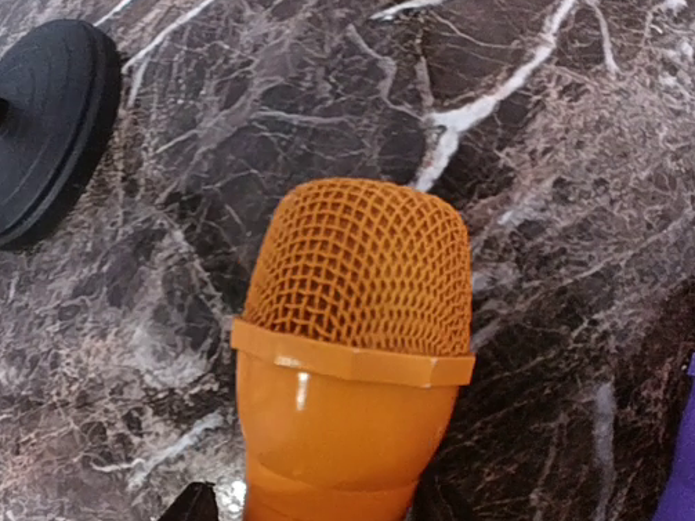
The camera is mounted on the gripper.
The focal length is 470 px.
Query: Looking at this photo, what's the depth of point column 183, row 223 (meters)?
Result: 0.146
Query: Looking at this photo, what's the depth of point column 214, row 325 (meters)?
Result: 0.136
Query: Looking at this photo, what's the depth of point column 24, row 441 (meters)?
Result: 0.152
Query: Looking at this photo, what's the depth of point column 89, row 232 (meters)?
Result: 0.158
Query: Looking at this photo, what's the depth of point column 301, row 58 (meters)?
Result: 0.145
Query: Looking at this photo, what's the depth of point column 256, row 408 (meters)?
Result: 0.078
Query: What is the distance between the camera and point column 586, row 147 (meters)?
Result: 0.115
